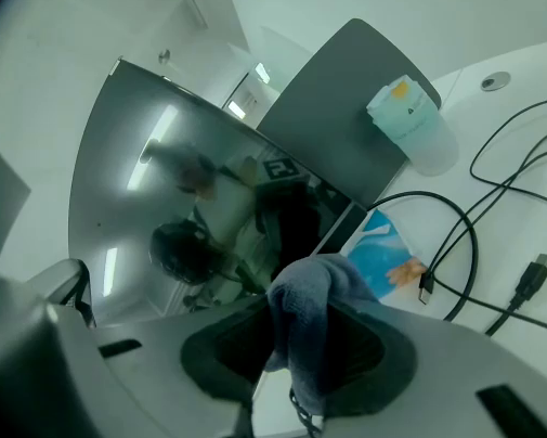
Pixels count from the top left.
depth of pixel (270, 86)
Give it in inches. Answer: It's about 79.0 in away.
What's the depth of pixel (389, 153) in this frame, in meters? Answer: Roughly 0.230 m.
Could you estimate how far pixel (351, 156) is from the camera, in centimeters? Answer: Somewhere near 24.0 cm.
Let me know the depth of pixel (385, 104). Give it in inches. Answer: Estimated at 5.7 in.
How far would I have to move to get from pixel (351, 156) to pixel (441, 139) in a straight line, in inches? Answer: Close to 5.4 in.
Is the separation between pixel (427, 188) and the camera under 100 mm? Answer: No
